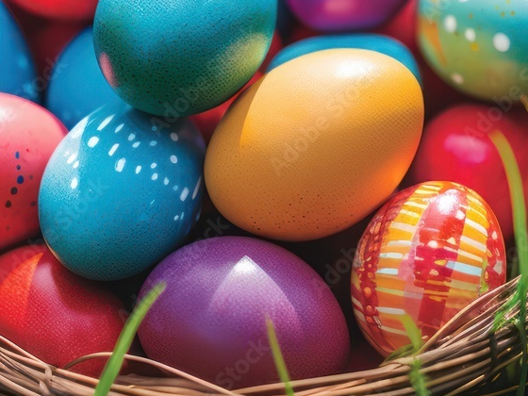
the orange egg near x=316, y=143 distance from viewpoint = 30.6 cm.
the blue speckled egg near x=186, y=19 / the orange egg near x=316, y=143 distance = 4.4 cm.
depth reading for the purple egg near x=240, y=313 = 29.6 cm.
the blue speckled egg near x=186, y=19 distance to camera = 30.4 cm.
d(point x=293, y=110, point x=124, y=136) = 4.2 cm.
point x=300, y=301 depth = 30.2 cm.
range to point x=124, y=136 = 31.2 cm.
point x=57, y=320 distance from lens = 30.6 cm.
